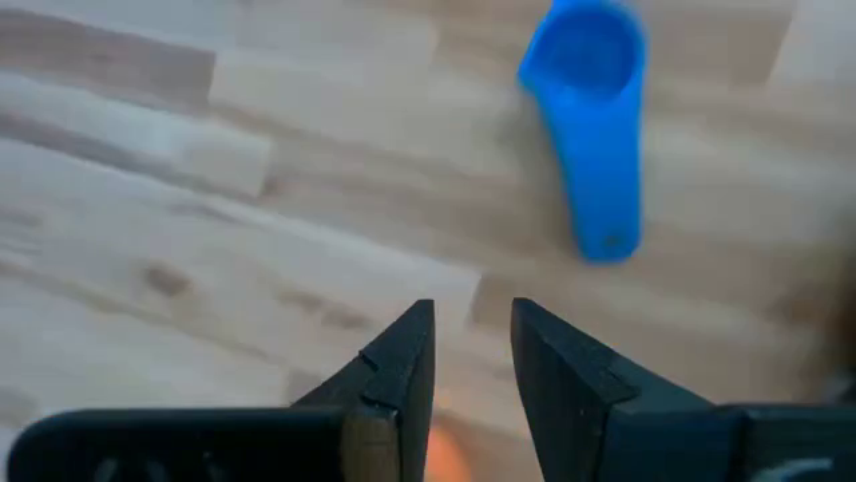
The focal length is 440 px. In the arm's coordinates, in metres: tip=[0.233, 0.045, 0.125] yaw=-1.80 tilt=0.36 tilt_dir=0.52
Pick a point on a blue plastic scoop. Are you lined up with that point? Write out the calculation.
Blue plastic scoop: pixel (587, 114)
Where the gripper would land: (516, 251)
Error right in the picture ≈ 0.035 m
Error up in the picture ≈ 0.071 m
Picture right, in the arm's axes = (cos(yaw), sin(yaw)) = (cos(-1.80), sin(-1.80)) = (-0.227, -0.974)
Picture up, in the arm's axes = (-sin(yaw), cos(yaw)) = (0.974, -0.227)
Move = error right * picture right + error up * picture up = 0.035 * (-0.227, -0.974) + 0.071 * (0.974, -0.227) = (0.061, -0.050) m
Target = tip + move = (0.233, 0.045) + (0.061, -0.050) = (0.294, -0.005) m
Length of the move = sqrt(0.061^2 + (-0.050)^2) = 0.079 m
Lined up (within 0.02 m)? 0.079 >= 0.02, so no
